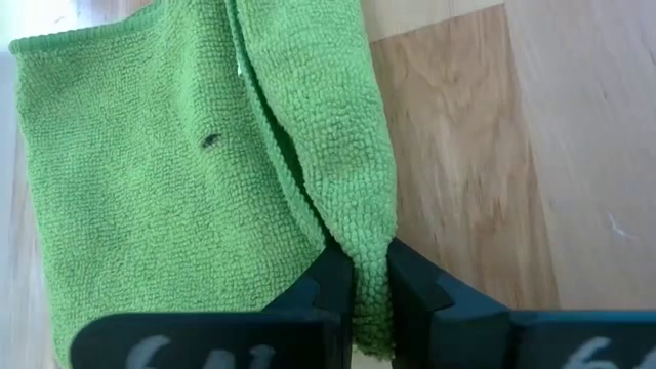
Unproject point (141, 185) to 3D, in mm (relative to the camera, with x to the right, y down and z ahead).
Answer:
(-83, -1, 145)

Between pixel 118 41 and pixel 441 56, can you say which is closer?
pixel 441 56

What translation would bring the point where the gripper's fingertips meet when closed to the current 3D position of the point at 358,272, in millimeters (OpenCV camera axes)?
(-3, 3, -22)

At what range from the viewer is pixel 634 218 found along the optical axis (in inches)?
3.08

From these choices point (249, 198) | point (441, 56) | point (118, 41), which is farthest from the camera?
point (118, 41)

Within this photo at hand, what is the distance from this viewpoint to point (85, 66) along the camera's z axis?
0.527 feet

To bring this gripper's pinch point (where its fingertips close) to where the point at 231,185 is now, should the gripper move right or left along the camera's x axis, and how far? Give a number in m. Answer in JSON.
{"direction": "left", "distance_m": 0.048}

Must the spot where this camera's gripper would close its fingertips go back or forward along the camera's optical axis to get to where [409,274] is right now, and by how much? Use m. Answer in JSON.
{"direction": "back", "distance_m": 0.036}

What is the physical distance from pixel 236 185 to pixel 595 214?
112 mm

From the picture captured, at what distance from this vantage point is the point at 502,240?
3.51 inches

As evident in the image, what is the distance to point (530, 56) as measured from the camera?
0.090 m

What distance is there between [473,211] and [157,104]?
0.137 metres

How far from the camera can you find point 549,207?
0.280 feet

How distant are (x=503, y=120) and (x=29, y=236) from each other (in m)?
0.212

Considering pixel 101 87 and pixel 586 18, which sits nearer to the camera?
pixel 586 18

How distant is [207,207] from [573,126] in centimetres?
12.4

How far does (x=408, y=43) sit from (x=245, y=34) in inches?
2.26

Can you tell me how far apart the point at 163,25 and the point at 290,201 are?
104 mm

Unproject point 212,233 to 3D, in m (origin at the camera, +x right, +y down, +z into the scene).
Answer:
(-0.047, 0.018, 0.131)

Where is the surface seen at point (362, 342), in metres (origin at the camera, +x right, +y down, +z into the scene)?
(0.008, 0.039, 0.082)

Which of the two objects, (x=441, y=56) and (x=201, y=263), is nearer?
(x=441, y=56)

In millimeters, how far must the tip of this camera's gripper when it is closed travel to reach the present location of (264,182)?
44

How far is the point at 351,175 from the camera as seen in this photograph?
3.87 inches

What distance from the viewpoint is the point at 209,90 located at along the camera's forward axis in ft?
0.434

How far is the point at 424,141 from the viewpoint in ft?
0.325

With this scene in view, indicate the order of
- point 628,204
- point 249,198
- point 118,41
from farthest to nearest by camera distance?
1. point 118,41
2. point 249,198
3. point 628,204

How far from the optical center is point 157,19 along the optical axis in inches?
5.95
